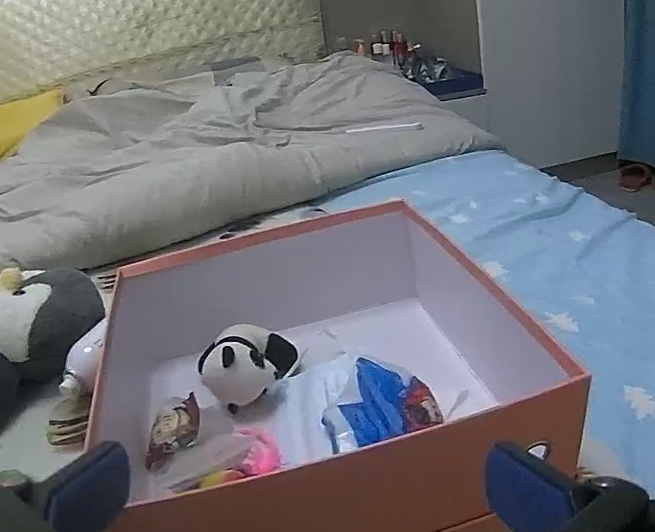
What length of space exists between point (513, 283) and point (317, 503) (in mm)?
434

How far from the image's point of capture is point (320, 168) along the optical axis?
0.96m

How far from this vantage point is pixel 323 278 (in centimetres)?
63.3

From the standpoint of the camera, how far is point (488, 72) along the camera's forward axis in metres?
1.98

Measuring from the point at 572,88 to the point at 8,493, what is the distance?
2406 millimetres

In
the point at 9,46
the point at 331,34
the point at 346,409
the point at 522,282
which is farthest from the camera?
the point at 331,34

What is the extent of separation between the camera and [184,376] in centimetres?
59.5

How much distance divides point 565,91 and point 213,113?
1520mm

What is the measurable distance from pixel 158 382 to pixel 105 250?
31.8 cm

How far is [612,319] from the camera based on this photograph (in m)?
0.57

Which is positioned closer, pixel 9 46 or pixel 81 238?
pixel 81 238

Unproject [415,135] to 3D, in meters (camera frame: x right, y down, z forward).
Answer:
(0.166, -0.248, 1.104)

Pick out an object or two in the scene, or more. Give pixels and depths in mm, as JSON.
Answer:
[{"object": "open salmon-pink cardboard box", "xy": [347, 509], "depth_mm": 316}, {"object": "blue-printed plastic bag", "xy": [384, 408], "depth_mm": 414}, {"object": "small black-and-white plush panda", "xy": [247, 364], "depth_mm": 507}]

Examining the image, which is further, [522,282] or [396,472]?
[522,282]

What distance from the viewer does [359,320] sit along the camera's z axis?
0.64m

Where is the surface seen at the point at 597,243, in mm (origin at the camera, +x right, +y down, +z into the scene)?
(350, -33, 719)

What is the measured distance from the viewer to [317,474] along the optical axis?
30.0cm

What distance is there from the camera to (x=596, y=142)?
2.30 metres
